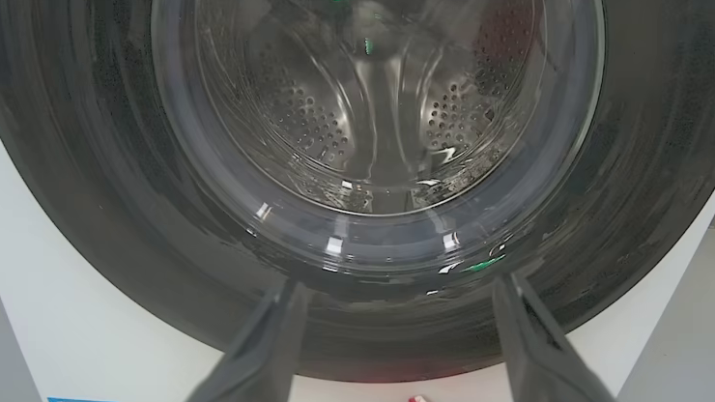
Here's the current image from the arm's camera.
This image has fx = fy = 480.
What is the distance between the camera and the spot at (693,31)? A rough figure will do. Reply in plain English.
From where the picture was taken, the spot at (693,31) is about 252 mm away.
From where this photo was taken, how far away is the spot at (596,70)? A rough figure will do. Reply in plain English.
In camera coordinates, the spot at (596,70) has a depth of 283 mm.
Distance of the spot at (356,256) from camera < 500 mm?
yep
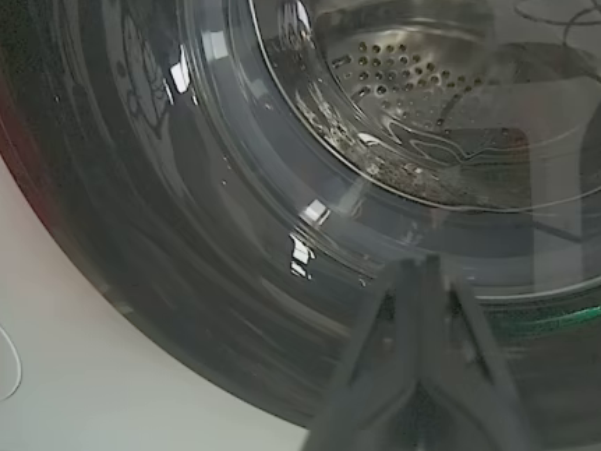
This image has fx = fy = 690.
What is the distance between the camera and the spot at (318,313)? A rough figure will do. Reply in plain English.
From where the picture was taken, the spot at (318,313) is about 364 mm away.
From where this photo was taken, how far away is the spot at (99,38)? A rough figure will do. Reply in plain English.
In camera coordinates, the spot at (99,38) has a depth of 308 mm.
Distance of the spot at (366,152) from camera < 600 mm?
yep
